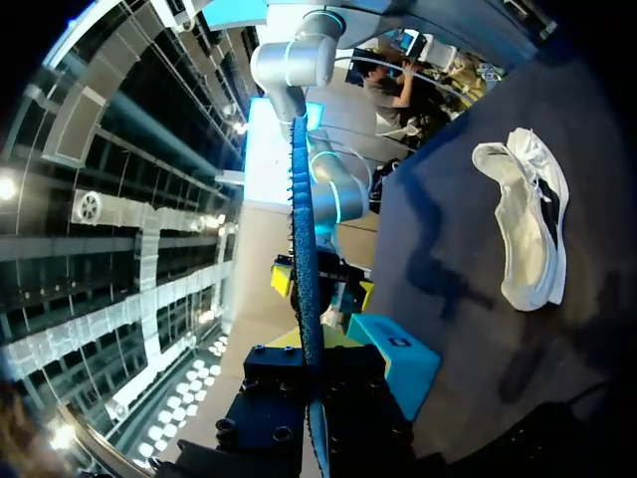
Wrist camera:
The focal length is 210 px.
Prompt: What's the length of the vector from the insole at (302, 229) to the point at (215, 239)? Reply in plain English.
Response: Approximately 7.36 m.

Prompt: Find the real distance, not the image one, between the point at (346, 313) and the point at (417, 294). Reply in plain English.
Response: About 1.67 m, straight-line.

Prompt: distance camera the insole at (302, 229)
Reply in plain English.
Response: About 0.08 m from the camera.

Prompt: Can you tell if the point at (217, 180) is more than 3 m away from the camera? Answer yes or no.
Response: Yes

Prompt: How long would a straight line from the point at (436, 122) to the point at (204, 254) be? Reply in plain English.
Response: It comes to 6.80 m.

